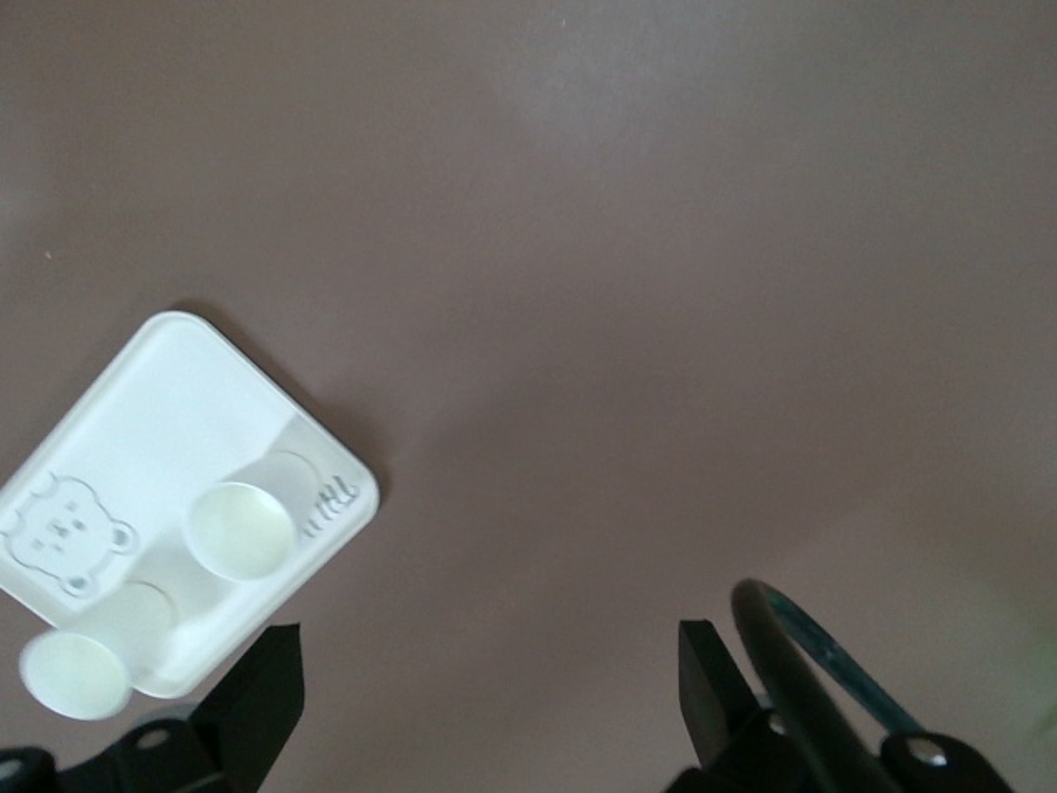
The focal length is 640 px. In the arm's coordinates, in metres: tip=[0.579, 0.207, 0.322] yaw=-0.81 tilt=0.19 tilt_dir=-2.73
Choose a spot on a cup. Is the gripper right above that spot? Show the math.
Cup: at (78, 668)
Spot straight below the gripper: (540, 354)
Gap right in the image ≈ -0.330 m
Gap up in the image ≈ -0.208 m
Image right, in the arm's axes = (cos(yaw), sin(yaw)) = (cos(-0.81), sin(-0.81)) = (0.689, -0.724)
Image up, in the arm's axes = (-sin(yaw), cos(yaw)) = (0.724, 0.689)
Move = gap right · image right + gap up · image up = -0.330 · (0.689, -0.724) + (-0.208) · (0.724, 0.689) = (-0.378, 0.096) m
New position = tip + move = (0.579, 0.207) + (-0.378, 0.096) = (0.201, 0.303) m
Length of the move = √((-0.378)² + 0.096²) = 0.390 m
Lined up (within 0.02 m)? 0.390 ≥ 0.02, so no
